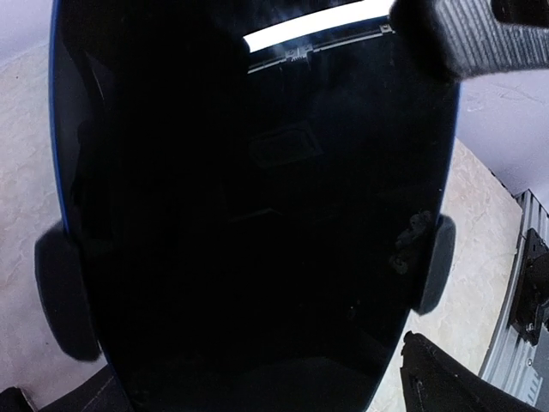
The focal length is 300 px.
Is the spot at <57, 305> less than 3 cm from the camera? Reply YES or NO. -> NO
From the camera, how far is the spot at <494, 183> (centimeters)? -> 41.6 cm
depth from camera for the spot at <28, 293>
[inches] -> 7.0 in
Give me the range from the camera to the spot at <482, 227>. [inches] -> 13.8 in
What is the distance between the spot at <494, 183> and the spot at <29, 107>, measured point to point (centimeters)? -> 67.9 cm
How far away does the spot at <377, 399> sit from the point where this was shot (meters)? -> 0.209 m
